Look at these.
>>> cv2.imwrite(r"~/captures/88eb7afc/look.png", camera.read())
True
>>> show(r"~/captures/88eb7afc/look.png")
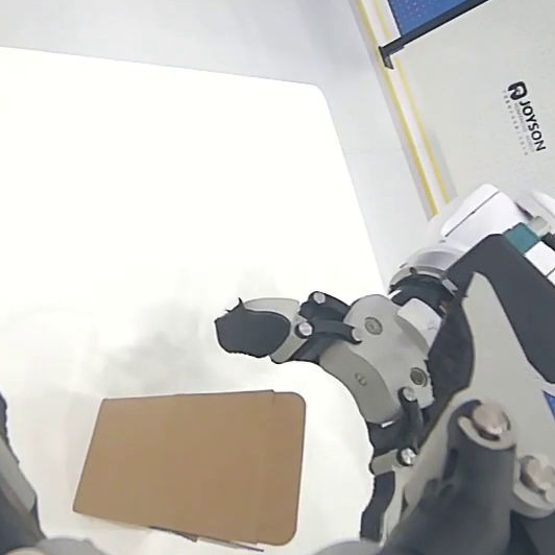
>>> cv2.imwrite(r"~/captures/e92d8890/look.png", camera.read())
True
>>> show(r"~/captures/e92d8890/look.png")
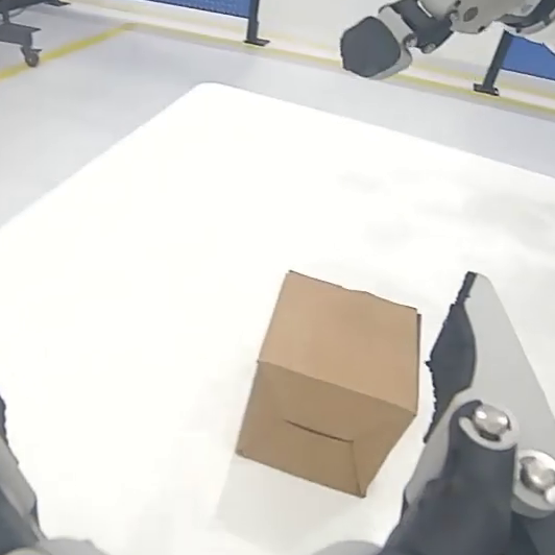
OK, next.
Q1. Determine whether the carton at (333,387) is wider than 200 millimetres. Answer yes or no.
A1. no

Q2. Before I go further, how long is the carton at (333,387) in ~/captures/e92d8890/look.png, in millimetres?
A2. 110

